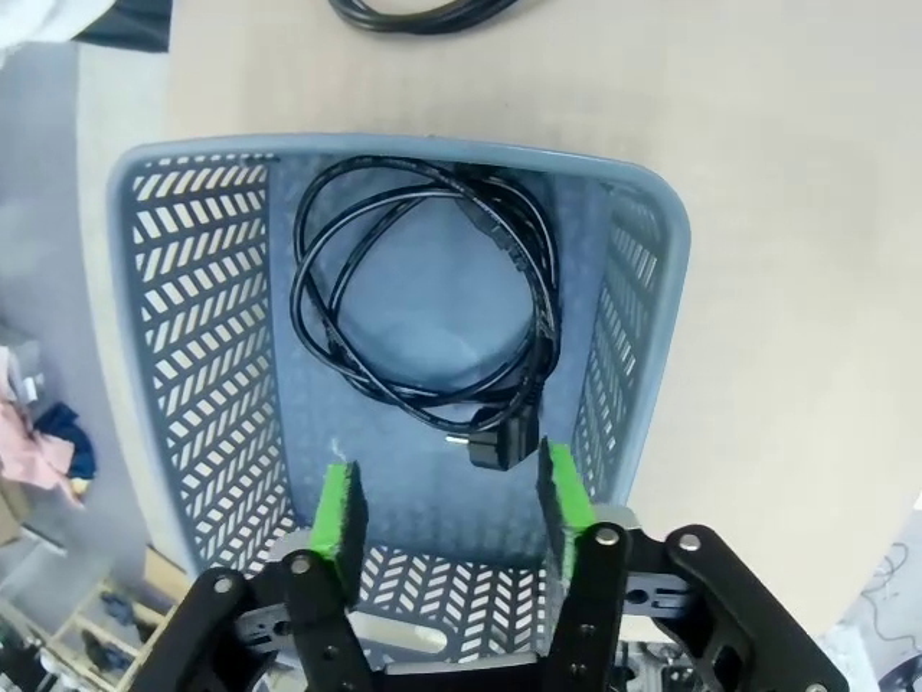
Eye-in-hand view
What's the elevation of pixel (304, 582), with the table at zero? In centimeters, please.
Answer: 22.4cm.
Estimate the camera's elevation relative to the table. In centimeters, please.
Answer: 28.5cm.
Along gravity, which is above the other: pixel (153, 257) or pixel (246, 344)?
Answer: Pixel (153, 257).
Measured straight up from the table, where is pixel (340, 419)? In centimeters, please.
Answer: 0.0cm.
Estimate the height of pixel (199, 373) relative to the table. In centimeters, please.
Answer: 8.1cm.
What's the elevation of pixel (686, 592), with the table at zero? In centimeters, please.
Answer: 21.3cm.
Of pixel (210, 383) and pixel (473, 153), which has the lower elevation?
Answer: Pixel (210, 383).
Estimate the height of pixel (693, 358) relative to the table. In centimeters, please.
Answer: 0.0cm.
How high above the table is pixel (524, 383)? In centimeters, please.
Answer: 1.8cm.
